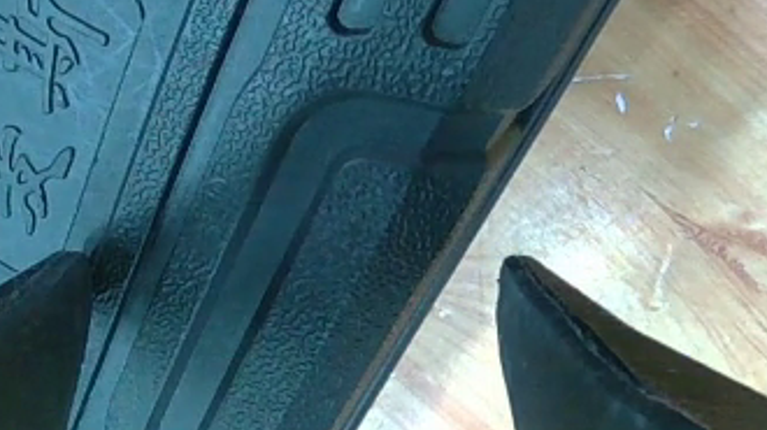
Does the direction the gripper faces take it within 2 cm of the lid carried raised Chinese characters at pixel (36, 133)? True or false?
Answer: false
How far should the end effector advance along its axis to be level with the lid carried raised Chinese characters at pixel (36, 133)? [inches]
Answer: 0.6 in
